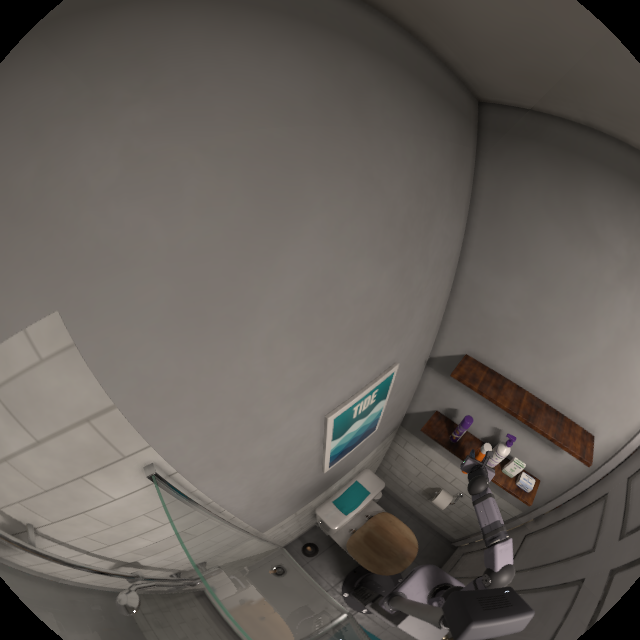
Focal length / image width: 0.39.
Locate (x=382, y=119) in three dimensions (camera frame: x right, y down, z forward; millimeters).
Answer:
(98, -315, 290)

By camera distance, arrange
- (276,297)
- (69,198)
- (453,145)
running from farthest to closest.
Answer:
(453,145) > (276,297) > (69,198)

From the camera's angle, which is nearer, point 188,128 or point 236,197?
point 188,128

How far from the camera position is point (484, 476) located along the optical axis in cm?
52.2

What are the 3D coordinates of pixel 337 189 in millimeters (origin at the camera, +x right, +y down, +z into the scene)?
(24, -180, 307)

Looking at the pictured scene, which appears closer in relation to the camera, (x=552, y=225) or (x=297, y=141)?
(x=297, y=141)

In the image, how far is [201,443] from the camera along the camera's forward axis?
0.346 metres

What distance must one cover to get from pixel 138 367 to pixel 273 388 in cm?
22.9

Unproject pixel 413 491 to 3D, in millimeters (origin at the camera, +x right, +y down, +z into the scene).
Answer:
(711, 1304, 1470)

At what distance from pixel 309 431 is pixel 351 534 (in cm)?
134.0

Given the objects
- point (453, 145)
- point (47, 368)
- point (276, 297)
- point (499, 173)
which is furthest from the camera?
point (499, 173)

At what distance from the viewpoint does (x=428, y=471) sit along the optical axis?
1.271 metres

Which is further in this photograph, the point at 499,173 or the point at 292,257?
the point at 499,173

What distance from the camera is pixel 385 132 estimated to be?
1.006 ft

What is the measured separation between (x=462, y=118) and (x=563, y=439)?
1.049 m

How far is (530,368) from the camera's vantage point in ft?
2.139

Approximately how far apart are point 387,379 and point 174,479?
62.6 cm

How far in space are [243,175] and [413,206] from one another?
360mm

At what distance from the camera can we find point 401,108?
29.9 cm

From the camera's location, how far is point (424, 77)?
28.7cm

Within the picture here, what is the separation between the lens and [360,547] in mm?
1091

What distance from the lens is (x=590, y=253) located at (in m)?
0.381

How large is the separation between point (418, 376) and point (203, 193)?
1097 mm
